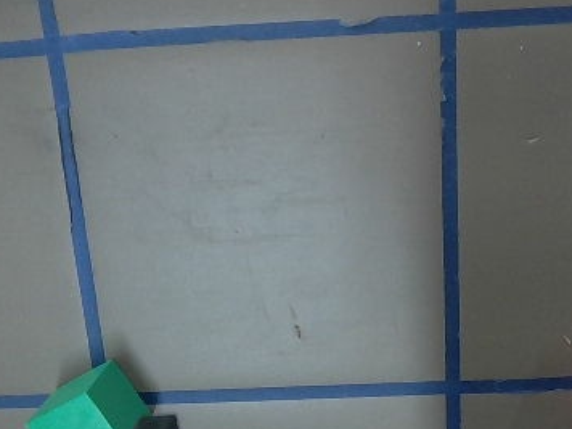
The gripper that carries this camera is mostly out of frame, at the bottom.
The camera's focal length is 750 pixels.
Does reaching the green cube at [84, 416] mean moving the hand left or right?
left
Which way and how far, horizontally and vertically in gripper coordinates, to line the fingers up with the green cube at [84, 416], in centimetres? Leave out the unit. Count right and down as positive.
-18.2, 12.8
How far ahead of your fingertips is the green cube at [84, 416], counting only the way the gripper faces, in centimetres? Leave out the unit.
27.7
